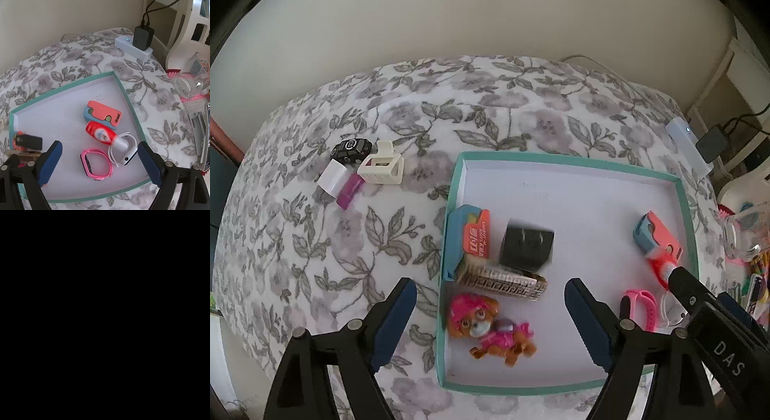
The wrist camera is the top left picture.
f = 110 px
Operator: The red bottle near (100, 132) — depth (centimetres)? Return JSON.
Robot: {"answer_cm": 17.0}
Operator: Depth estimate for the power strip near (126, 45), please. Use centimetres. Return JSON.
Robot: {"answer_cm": 27.3}
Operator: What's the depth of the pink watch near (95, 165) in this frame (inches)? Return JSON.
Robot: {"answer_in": 6.9}
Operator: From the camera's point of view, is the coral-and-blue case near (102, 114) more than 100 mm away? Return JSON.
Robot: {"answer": true}
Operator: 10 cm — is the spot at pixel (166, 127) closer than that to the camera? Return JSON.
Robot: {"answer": false}
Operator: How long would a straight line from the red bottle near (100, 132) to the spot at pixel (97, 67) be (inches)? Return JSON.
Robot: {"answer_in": 7.0}
